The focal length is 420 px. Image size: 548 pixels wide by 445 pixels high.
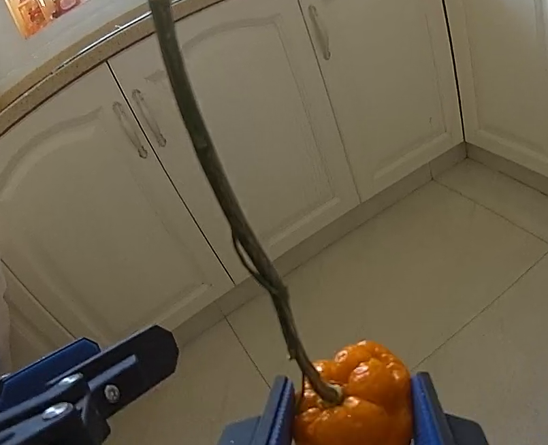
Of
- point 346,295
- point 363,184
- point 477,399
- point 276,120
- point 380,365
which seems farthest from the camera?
point 363,184

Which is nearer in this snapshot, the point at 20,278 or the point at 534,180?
the point at 20,278

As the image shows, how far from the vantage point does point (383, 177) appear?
46.32 inches

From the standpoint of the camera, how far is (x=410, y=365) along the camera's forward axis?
2.693 ft

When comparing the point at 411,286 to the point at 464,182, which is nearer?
the point at 411,286

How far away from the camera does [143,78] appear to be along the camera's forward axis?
78.7 cm

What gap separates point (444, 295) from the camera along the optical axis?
0.927 metres

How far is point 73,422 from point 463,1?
1.188 metres

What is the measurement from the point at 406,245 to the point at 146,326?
2.378 ft

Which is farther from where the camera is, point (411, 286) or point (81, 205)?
point (411, 286)

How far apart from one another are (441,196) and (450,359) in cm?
56.8

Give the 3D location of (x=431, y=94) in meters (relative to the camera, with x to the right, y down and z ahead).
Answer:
(0.436, -0.381, 1.116)

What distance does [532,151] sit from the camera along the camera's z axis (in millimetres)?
1001

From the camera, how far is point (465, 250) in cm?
100.7

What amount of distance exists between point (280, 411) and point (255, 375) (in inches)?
36.18

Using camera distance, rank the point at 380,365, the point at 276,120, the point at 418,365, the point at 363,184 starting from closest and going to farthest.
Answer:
the point at 380,365 < the point at 418,365 < the point at 276,120 < the point at 363,184

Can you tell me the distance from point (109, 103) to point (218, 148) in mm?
269

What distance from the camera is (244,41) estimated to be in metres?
0.840

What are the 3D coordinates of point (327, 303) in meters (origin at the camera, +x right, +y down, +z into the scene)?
(0.134, 0.206, 1.047)

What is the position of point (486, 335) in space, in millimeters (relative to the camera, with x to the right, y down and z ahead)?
(457, 238, 801)

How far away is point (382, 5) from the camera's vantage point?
0.925 metres

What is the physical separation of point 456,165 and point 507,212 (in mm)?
292

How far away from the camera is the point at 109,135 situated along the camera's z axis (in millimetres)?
806
